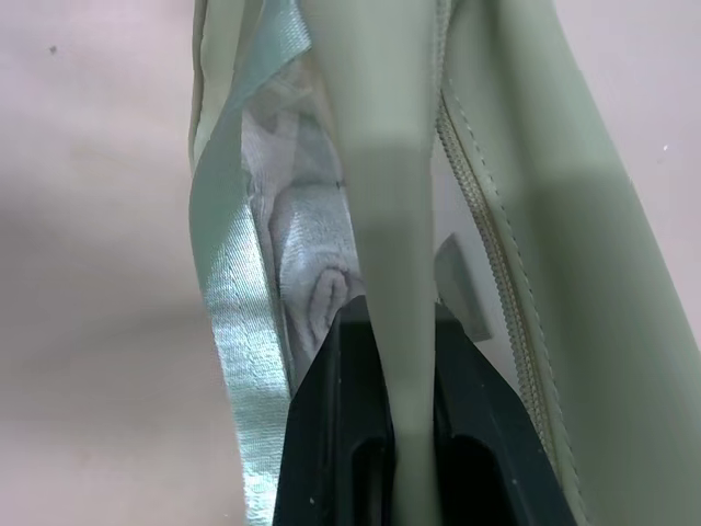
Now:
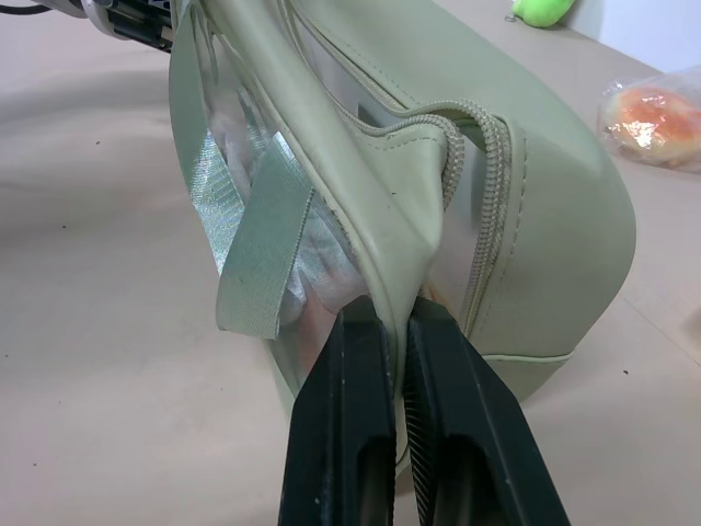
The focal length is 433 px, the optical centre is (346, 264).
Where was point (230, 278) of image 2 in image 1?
moved
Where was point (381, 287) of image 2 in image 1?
moved
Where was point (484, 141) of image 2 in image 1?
moved
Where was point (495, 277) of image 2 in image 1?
moved
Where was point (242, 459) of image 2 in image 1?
out of view
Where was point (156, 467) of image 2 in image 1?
out of view
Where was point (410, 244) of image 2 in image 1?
moved
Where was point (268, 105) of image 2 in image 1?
moved
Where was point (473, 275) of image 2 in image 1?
moved
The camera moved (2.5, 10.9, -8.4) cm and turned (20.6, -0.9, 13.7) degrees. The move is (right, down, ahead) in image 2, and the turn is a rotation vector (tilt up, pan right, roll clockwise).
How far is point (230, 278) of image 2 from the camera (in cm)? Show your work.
In image 1: it moved, so can't triangulate
Depth ~ 13.2 cm
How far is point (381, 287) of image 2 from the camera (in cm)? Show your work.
In image 1: it moved, so can't triangulate
Depth ~ 8.1 cm
